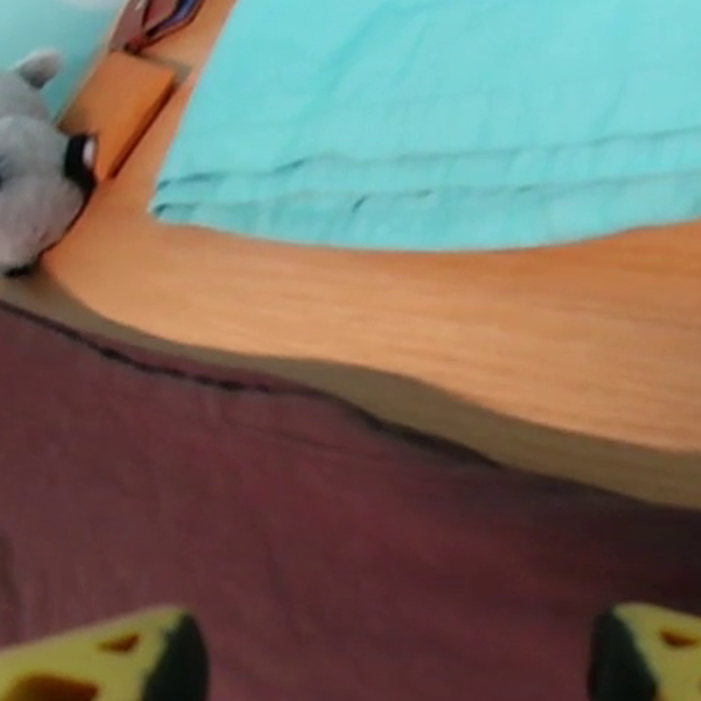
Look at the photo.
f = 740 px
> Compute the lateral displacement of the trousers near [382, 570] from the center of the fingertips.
left: 0.8 centimeters
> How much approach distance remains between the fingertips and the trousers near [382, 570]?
8.1 centimeters
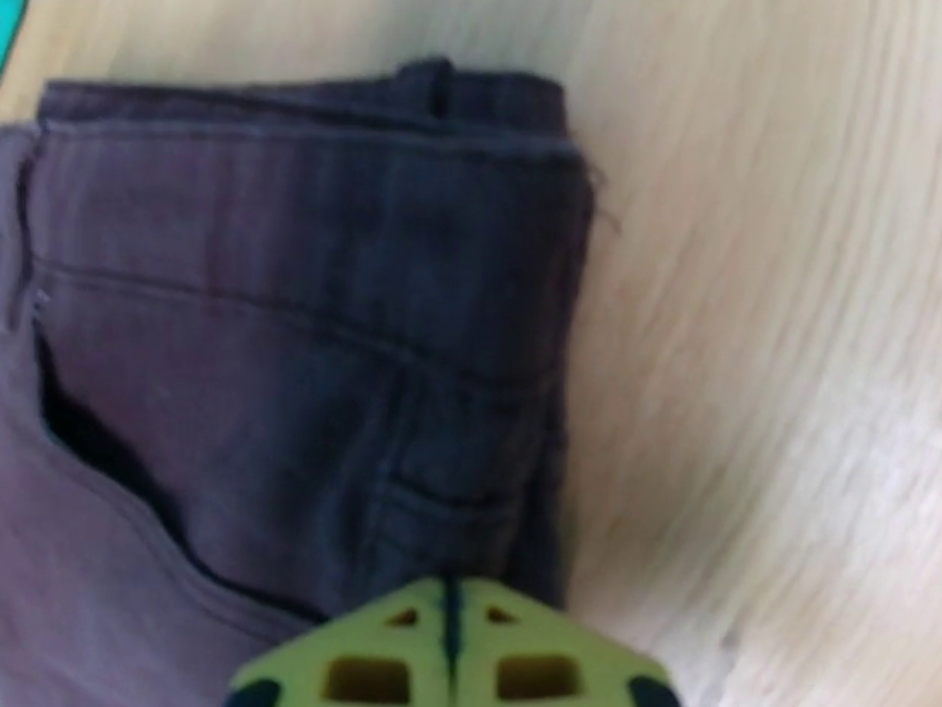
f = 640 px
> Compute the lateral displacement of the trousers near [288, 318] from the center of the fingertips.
left: 3.2 centimeters
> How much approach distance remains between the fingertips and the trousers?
3.7 centimeters
